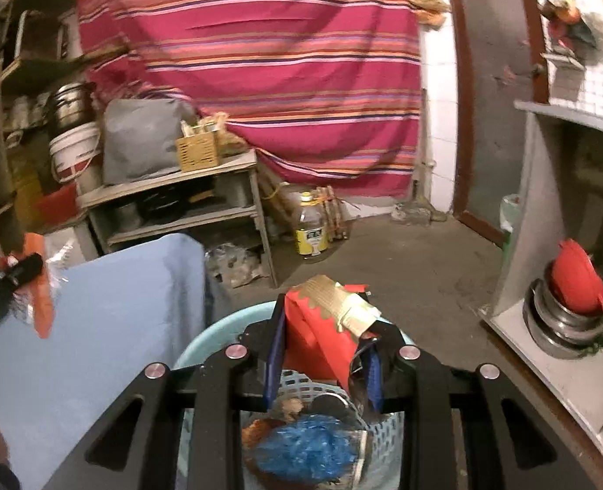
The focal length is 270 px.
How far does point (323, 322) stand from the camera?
8.9 centimetres

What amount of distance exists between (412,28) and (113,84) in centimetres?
166.0

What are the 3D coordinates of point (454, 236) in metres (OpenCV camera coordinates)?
(0.877, -0.043, 1.373)

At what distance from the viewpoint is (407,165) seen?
1.502 metres

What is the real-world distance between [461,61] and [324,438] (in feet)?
5.619

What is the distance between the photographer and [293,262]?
1.349 metres

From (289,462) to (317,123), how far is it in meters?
1.365

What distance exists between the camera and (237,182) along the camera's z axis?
1012mm

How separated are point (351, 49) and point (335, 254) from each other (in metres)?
1.092

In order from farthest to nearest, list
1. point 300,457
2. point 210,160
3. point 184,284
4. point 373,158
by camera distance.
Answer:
1. point 373,158
2. point 210,160
3. point 184,284
4. point 300,457

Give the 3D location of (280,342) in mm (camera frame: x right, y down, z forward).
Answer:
(-8, 34, 89)

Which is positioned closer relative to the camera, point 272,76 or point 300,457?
point 300,457

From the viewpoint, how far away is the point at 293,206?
1.345 m

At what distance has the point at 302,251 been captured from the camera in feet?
4.296

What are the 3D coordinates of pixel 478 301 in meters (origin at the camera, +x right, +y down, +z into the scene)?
(0.721, 0.242, 0.920)

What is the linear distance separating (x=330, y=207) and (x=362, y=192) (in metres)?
0.287

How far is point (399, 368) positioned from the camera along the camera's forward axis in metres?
0.071

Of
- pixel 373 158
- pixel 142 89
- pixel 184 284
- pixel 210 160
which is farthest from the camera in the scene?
pixel 373 158

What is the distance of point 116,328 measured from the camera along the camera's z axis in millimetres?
317

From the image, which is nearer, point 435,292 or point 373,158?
point 435,292

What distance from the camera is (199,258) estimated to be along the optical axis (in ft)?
1.710

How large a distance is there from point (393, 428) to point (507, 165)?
137.9 centimetres

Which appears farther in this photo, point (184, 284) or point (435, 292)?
point (435, 292)
